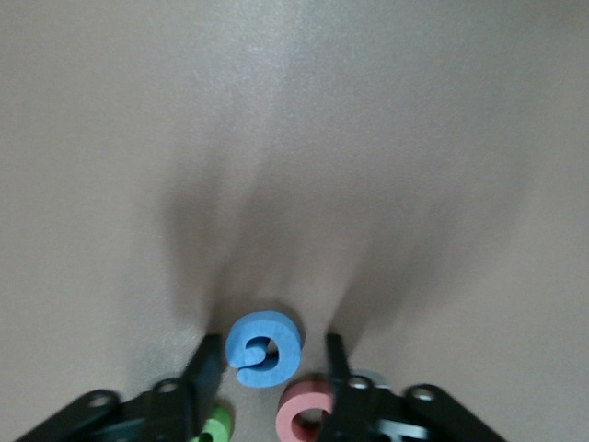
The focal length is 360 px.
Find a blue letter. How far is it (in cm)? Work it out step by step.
Location: (263, 348)
Endpoints: (254, 312), (273, 386)
Span in pixels = √((273 − 254)² + (386 − 312)²) = 76 px
True span ≈ 3.2 cm
Depth = focal length × true span ÷ span in pixels = 360 × 3.2 ÷ 76 = 15.2 cm
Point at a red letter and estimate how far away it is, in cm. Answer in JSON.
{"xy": [304, 414], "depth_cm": 16.1}
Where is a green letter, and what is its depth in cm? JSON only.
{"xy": [214, 428], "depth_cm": 15.5}
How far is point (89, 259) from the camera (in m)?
0.147
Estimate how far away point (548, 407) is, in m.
0.162
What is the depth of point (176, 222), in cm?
14.4
